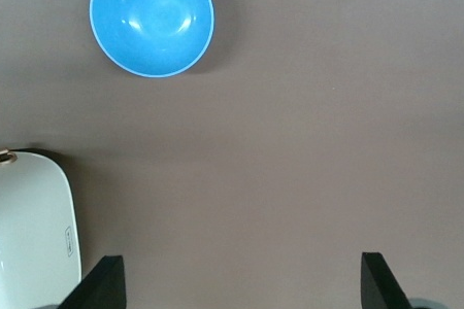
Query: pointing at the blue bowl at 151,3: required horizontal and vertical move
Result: 13.1 cm to the left, 16.1 cm up
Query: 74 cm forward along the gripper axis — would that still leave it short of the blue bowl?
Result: nope
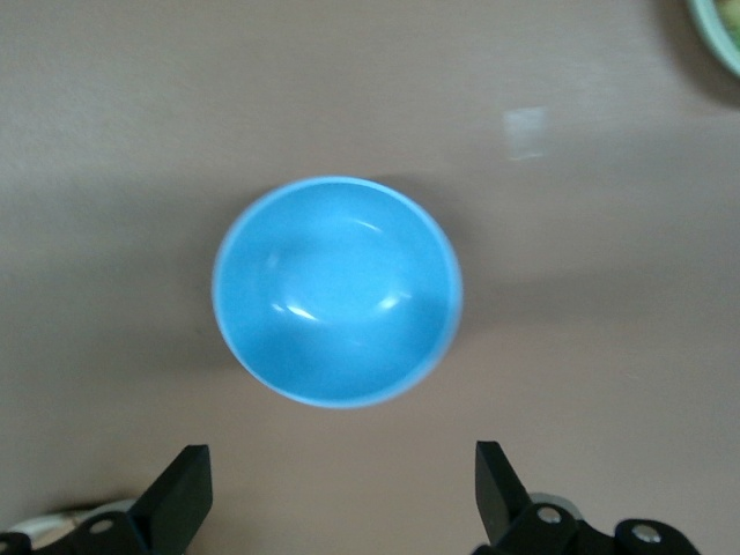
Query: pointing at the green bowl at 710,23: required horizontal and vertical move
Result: 19.2 cm to the right, 19.4 cm up
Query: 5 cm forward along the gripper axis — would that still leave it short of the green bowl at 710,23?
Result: yep
